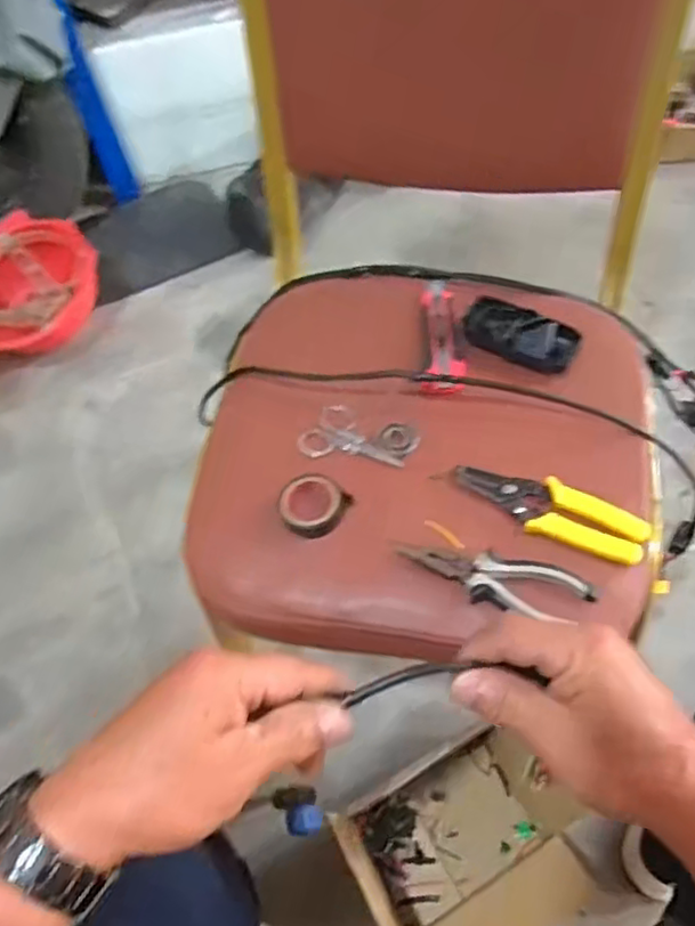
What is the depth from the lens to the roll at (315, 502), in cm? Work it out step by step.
Edges: (330, 479), (292, 531)
True size across the line of sight ≈ 5.2 cm
Apparent size = √((330 − 292)² + (531 − 479)²) = 64 px
Focal length ≈ 720 px
Depth = focal length × true size / apparent size = 720 × 5.2 / 64 = 58.5 cm
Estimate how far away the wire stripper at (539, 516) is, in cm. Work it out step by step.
Edges: (449, 472), (647, 543)
True size across the line of sight ≈ 17.0 cm
Apparent size = √((647 − 449)² + (543 − 472)²) = 210 px
Depth = focal length × true size / apparent size = 720 × 17.0 / 210 = 58.3 cm
